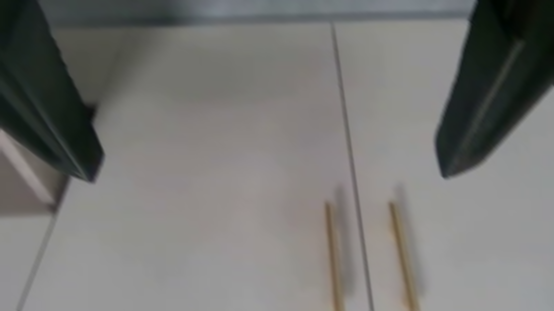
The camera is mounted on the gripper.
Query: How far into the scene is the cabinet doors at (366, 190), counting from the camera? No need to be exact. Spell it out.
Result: Fifty-nine centimetres.
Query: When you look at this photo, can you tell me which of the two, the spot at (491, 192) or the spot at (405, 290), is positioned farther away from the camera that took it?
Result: The spot at (491, 192).
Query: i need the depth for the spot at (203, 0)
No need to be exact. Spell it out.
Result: Ninety-three centimetres.
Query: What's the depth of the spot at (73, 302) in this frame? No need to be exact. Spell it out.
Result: Fifty-two centimetres.
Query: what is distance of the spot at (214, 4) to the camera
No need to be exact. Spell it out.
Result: Ninety-four centimetres.
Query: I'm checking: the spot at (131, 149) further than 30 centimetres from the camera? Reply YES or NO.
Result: YES.
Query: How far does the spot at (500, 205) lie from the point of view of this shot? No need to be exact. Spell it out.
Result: Fifty-six centimetres.
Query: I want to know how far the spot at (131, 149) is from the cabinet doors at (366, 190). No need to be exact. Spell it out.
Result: Thirty-four centimetres.
